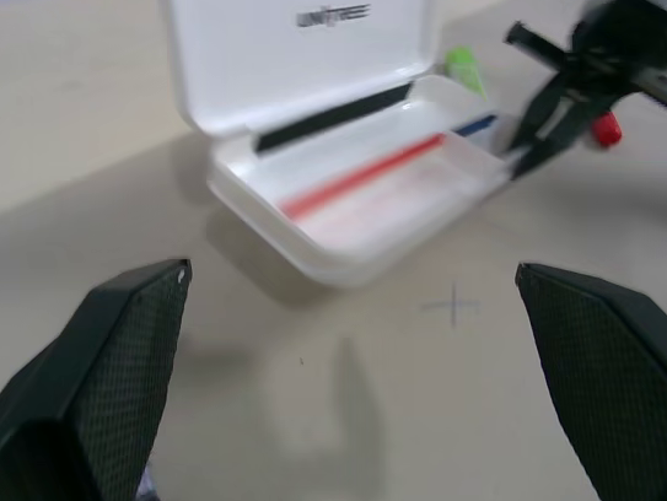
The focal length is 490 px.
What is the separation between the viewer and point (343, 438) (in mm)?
189

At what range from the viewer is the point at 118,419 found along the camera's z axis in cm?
6.6

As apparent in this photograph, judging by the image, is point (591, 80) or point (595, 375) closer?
point (595, 375)

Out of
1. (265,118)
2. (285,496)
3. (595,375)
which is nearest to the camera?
(595,375)

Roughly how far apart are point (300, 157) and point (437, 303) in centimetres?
10.8

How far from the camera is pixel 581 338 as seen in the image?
3.14 inches

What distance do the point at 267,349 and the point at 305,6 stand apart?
163 mm

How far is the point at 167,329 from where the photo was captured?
88 millimetres

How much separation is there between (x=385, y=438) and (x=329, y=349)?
0.046m

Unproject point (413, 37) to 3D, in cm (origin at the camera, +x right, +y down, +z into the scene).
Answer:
(4.9, -13.2, 29.5)

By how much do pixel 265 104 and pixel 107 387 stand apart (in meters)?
0.201

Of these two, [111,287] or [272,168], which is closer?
[111,287]

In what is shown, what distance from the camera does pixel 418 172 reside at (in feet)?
0.895

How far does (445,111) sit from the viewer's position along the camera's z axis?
316 mm

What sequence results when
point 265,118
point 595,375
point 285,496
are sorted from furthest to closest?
point 265,118 > point 285,496 > point 595,375

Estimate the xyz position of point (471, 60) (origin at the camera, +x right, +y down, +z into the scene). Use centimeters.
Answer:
(11.5, -15.9, 39.8)

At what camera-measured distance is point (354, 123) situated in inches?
11.40

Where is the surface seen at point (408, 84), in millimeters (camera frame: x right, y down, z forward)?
(48, -109, 311)

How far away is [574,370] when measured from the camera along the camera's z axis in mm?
81

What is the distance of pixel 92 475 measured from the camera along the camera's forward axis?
60 mm

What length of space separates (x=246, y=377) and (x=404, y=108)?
0.672 ft

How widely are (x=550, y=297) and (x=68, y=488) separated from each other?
0.274ft
